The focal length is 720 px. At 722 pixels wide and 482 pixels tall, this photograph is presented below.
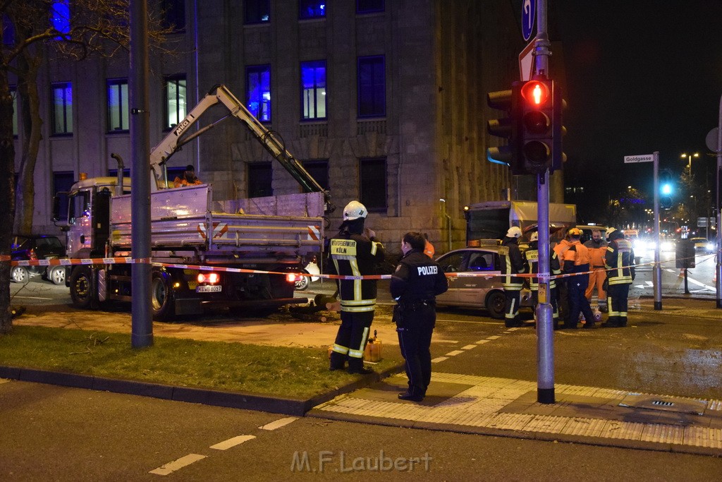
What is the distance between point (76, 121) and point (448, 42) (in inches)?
626

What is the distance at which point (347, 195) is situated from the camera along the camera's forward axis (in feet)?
88.7

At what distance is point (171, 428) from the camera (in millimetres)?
6414

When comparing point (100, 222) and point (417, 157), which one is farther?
point (417, 157)

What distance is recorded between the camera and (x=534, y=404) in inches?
276

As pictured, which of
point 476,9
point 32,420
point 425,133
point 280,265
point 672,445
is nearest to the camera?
point 672,445

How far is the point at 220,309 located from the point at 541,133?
402 inches

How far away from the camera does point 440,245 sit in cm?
2617

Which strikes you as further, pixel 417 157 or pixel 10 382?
pixel 417 157

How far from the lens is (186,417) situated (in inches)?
269

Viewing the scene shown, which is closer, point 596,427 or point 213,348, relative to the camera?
point 596,427

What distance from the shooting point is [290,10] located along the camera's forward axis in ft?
90.6

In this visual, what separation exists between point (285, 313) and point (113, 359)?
20.9ft

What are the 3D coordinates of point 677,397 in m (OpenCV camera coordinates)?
(3.26, 1.61, 7.40)

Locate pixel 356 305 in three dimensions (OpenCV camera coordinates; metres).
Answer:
(-0.05, 0.69, 7.79)

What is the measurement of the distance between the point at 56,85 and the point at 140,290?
81.3 ft

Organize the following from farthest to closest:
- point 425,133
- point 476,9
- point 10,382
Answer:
point 476,9 → point 425,133 → point 10,382

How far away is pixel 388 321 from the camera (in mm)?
14109

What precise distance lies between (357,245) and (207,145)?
2158 cm

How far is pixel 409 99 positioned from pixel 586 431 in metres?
21.4

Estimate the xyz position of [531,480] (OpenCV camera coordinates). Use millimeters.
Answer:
(1180, 1657, 4984)

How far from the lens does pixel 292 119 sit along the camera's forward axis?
2769cm

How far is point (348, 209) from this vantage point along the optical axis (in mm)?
7918
